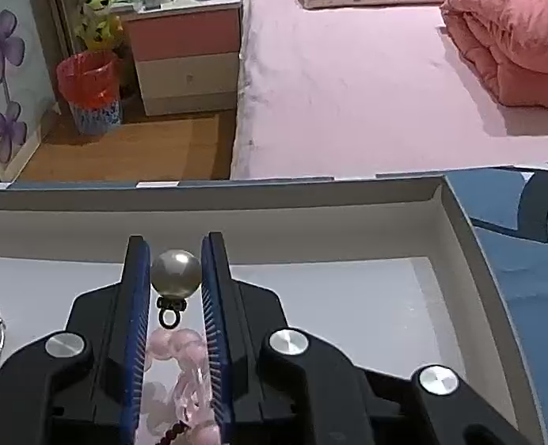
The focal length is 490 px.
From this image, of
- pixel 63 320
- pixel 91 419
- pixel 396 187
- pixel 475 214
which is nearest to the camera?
pixel 91 419

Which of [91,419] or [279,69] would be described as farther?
[279,69]

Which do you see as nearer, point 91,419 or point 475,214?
point 91,419

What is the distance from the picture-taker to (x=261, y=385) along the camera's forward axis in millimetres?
77

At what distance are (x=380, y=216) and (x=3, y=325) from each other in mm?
203

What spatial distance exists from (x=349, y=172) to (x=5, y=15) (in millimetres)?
1473

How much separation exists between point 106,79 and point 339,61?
1005 mm

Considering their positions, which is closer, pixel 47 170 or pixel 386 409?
pixel 386 409

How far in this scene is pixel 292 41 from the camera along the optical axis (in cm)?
132.2

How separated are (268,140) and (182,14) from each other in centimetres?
100.0

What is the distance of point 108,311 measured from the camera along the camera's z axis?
89 mm

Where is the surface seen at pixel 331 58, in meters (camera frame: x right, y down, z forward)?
(0.158, -0.415, 1.217)

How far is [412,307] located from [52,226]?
20.1 cm

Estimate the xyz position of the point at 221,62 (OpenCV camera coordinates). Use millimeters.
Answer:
(-194, -609, 1797)

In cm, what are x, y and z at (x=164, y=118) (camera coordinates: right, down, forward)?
(-44.9, -42.7, 194.6)

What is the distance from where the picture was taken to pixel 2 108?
154.6 centimetres

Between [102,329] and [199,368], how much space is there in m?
0.090

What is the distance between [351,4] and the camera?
151.4cm

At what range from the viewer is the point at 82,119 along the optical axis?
1826 mm

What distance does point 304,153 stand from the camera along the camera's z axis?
910 millimetres

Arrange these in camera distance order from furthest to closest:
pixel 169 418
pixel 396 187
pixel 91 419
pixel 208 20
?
pixel 208 20, pixel 396 187, pixel 169 418, pixel 91 419

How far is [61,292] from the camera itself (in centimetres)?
24.2

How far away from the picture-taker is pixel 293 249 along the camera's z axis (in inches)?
10.21
